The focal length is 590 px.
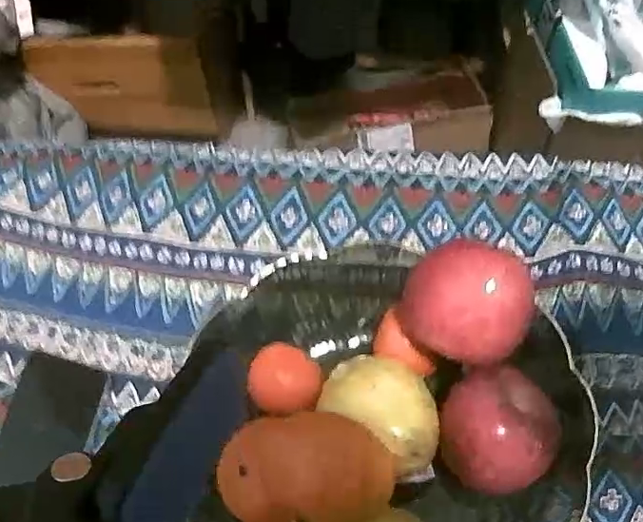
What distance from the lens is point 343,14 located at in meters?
0.56

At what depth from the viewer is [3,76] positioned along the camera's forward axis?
0.78 m

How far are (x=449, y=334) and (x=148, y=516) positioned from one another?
22.9cm

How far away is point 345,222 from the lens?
42.8cm

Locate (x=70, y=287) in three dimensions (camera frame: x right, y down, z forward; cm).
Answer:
(-19.3, 2.5, 41.9)

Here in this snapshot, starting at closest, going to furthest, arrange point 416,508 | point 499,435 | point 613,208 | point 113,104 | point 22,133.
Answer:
point 499,435 < point 416,508 < point 613,208 < point 22,133 < point 113,104

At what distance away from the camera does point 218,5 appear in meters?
0.61

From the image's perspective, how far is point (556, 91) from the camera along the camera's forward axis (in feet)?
1.86

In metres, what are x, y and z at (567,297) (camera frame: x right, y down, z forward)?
(0.161, 0.027, 0.362)

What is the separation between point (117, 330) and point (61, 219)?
4.23 inches

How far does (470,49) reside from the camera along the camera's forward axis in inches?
32.35

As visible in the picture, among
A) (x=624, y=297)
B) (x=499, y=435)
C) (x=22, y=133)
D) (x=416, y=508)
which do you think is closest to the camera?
(x=499, y=435)

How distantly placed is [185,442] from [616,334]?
0.33 metres

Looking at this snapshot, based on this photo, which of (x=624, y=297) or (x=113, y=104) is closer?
(x=624, y=297)

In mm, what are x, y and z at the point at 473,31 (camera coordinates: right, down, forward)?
(220, -343, 805)

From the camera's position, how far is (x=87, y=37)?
2.652 feet

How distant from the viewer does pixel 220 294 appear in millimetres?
418

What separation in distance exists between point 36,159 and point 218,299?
8.19 inches

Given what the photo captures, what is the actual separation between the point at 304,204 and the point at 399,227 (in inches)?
2.85

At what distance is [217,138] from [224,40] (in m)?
0.16

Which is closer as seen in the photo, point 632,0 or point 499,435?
point 499,435

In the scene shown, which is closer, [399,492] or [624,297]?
[399,492]

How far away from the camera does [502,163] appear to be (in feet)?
1.42
